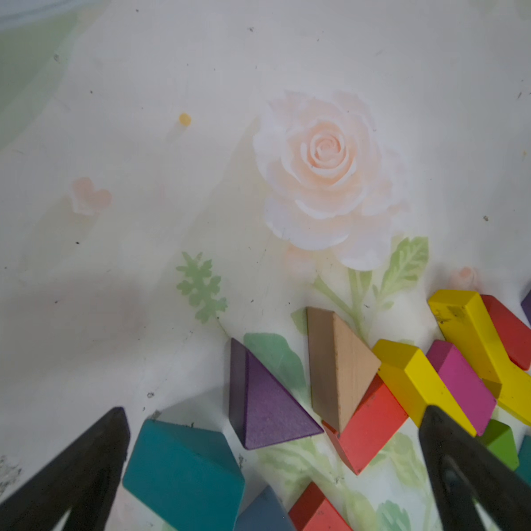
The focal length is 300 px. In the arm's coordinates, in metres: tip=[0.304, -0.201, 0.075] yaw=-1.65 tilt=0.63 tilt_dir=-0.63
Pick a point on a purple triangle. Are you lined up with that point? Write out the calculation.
Purple triangle: at (267, 410)
Where the gripper would land if lowered vertically: (245, 382)
Offset right in the image ≈ 0.010 m
Offset up in the image ≈ -0.012 m
Image right, in the arm's axes = (cos(yaw), sin(yaw)) = (cos(-1.65), sin(-1.65)) = (-0.079, -0.997)
Image up, in the arm's axes = (-sin(yaw), cos(yaw)) = (0.997, -0.079)
Move = offset right × image right + offset up × image up = 0.010 × (-0.079, -0.997) + (-0.012) × (0.997, -0.079) = (-0.013, -0.009) m
Target = tip + move = (0.304, -0.201) + (-0.013, -0.009) = (0.291, -0.210) m
Distance to move = √((-0.013)² + (-0.009)²) = 0.016 m
Lined up (within 0.02 m)? 0.016 < 0.02, so yes
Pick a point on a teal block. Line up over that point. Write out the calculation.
Teal block: at (183, 469)
Where the gripper would land if lowered vertically: (245, 382)
Offset right in the image ≈ -0.025 m
Offset up in the image ≈ -0.033 m
Image right, in the arm's axes = (cos(yaw), sin(yaw)) = (cos(-1.65), sin(-1.65)) = (-0.079, -0.997)
Image up, in the arm's axes = (-sin(yaw), cos(yaw)) = (0.997, -0.079)
Move = offset right × image right + offset up × image up = -0.025 × (-0.079, -0.997) + (-0.033) × (0.997, -0.079) = (-0.031, 0.028) m
Target = tip + move = (0.304, -0.201) + (-0.031, 0.028) = (0.273, -0.173) m
Distance to move = √((-0.031)² + 0.028²) = 0.042 m
Already lined up (within 0.02 m)? 0.042 ≥ 0.02, so no
